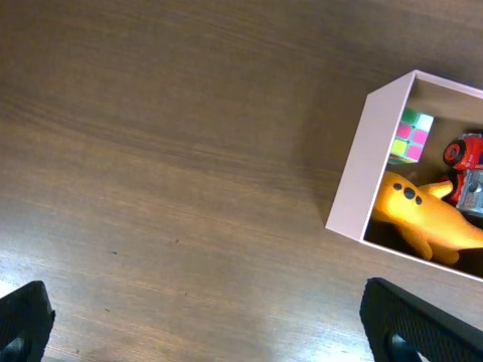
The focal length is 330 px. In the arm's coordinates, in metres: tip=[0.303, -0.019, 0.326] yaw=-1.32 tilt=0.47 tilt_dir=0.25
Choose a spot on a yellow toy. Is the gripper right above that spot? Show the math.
Yellow toy: at (434, 227)
Where the gripper would land: (209, 211)
Gap right in the picture ≈ 0.253 m
Gap up in the picture ≈ -0.010 m
Picture right, in the arm's axes = (cos(yaw), sin(yaw)) = (cos(-1.32), sin(-1.32)) = (0.248, -0.969)
Picture up, in the arm's axes = (-sin(yaw), cos(yaw)) = (0.969, 0.248)
Move = gap right × picture right + gap up × picture up = 0.253 × (0.248, -0.969) + (-0.010) × (0.969, 0.248) = (0.053, -0.248) m
Target = tip + move = (0.303, -0.019) + (0.053, -0.248) = (0.356, -0.267) m
Distance to move = √(0.053² + (-0.248)²) = 0.254 m
Lined up (within 0.02 m)? 0.254 ≥ 0.02, so no
